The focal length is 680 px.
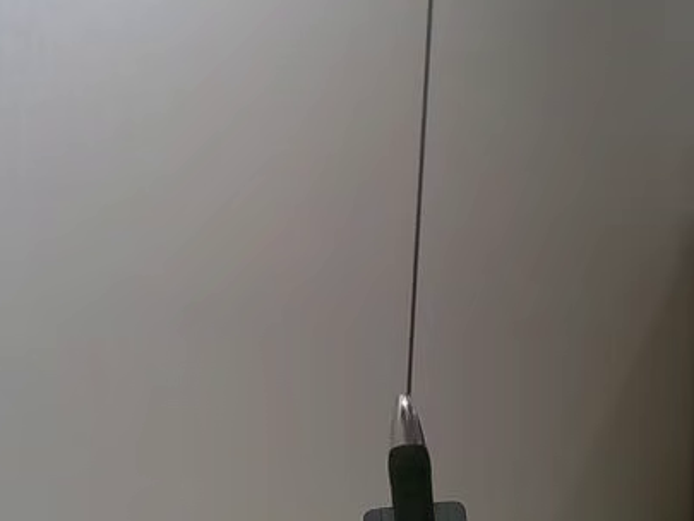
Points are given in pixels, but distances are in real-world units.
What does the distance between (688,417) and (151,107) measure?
839 millimetres

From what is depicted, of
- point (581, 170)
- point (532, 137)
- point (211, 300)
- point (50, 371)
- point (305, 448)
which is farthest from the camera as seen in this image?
point (581, 170)

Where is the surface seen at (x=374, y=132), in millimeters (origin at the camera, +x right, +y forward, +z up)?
(24, 585, 108)

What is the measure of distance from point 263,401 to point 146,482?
10.1cm

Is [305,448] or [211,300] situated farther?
[305,448]

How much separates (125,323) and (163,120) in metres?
0.139

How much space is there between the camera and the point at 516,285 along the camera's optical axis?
2.283 feet

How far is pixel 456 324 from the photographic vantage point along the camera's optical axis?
64.1 cm

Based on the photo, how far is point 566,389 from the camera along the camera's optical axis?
74.7 cm

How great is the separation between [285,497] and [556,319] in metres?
0.374

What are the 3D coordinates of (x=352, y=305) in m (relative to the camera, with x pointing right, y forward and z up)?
(0.005, 0.566, -0.039)

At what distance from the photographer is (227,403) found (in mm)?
492

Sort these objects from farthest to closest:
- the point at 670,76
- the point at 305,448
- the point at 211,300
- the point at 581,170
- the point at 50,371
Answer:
the point at 670,76 → the point at 581,170 → the point at 305,448 → the point at 211,300 → the point at 50,371

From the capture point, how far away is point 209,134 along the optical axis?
492mm

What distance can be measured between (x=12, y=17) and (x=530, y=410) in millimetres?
576

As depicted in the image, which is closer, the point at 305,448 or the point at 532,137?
the point at 305,448

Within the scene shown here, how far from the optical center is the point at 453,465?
2.081 feet

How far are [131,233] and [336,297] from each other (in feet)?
0.573

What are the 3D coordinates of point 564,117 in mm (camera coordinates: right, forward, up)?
(244, 752, 160)

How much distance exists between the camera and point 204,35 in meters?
0.490

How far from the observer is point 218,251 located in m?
0.493

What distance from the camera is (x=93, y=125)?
0.442 m

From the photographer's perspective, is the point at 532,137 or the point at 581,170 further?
the point at 581,170
